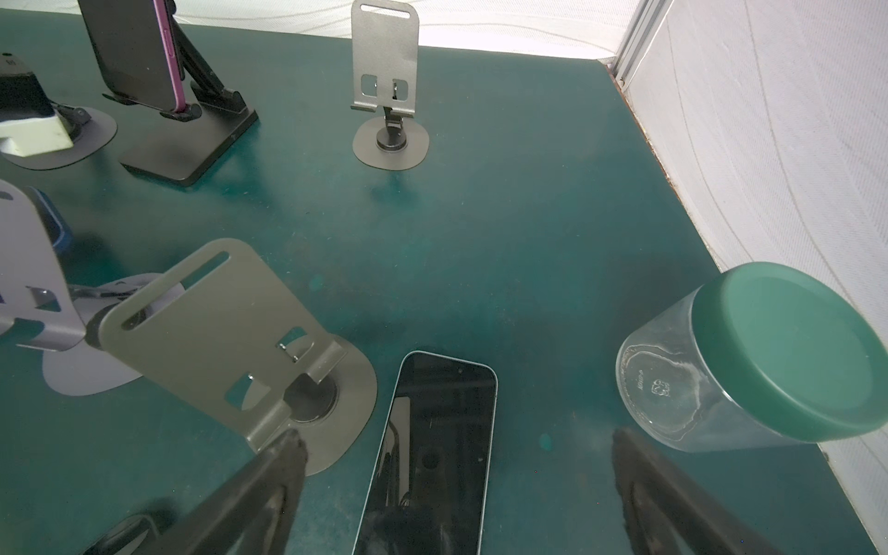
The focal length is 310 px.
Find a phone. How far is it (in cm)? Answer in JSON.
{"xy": [423, 507], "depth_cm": 19.0}
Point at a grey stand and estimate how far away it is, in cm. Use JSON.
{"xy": [208, 345], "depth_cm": 13.6}
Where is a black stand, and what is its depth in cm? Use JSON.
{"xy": [177, 153], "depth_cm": 30.4}
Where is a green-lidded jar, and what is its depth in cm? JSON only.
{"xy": [760, 365], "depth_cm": 14.2}
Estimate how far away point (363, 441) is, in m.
0.207
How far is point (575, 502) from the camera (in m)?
0.203
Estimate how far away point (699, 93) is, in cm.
40.9
